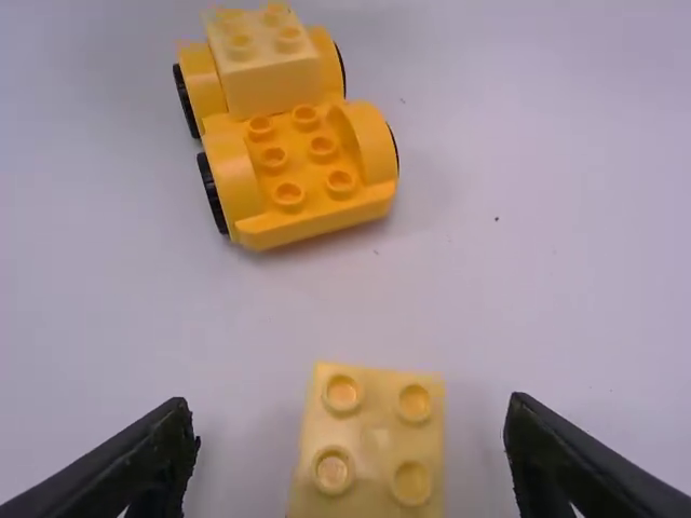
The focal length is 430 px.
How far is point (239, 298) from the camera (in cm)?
13.1
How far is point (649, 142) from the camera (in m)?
0.18
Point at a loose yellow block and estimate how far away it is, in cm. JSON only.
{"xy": [373, 436], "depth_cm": 9.1}
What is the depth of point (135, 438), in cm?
7.2
